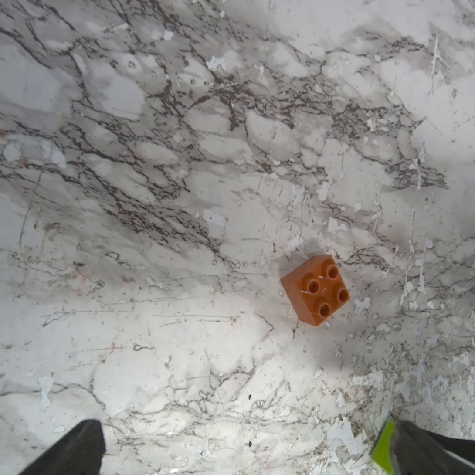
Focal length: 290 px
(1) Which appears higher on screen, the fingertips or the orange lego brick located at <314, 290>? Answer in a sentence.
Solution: In the photo, the orange lego brick located at <314, 290> appears higher than the fingertips.
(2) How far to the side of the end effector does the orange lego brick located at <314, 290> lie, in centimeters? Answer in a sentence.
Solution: The left/right displacement of the orange lego brick located at <314, 290> relative to the tool tip is 4.5 centimeters to the right.
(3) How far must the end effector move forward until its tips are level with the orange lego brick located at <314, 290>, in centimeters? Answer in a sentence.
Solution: Along where the gripper points, the separation between its tips and the orange lego brick located at <314, 290> is 9.2 centimeters.
